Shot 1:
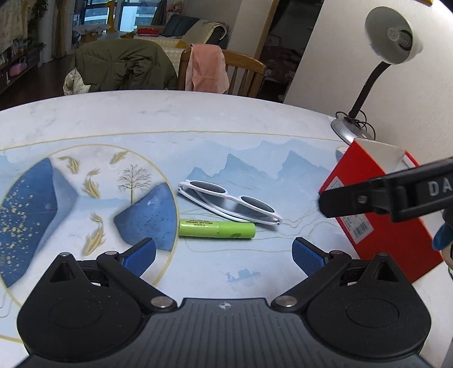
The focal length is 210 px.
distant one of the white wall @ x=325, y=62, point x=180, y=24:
point x=180, y=24
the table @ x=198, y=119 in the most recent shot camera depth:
38 centimetres
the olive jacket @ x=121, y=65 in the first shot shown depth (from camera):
85 centimetres
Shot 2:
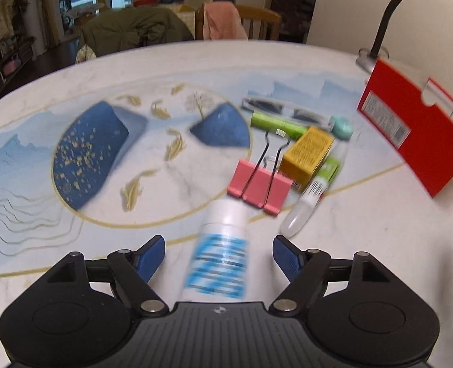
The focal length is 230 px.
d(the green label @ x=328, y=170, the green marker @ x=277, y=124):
9 centimetres
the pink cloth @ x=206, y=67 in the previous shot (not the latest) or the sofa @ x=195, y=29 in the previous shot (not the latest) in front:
the pink cloth
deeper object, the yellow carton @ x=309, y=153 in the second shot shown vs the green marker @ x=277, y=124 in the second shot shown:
the green marker
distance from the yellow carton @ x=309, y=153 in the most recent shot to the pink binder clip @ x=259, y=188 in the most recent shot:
6 centimetres
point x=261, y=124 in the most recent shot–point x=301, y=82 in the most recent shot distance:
19 centimetres
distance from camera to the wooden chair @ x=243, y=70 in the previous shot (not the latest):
103 centimetres
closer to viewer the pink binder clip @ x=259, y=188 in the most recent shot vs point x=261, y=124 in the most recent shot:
the pink binder clip @ x=259, y=188 in the most recent shot
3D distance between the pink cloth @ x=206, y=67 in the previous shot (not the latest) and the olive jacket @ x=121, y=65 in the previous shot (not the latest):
43 centimetres
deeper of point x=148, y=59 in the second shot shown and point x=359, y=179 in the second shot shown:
point x=148, y=59 in the second shot shown
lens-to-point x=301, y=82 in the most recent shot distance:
37 centimetres
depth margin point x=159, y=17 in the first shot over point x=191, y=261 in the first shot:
296 centimetres
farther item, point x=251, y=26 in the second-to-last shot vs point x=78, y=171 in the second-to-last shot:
point x=251, y=26 in the second-to-last shot
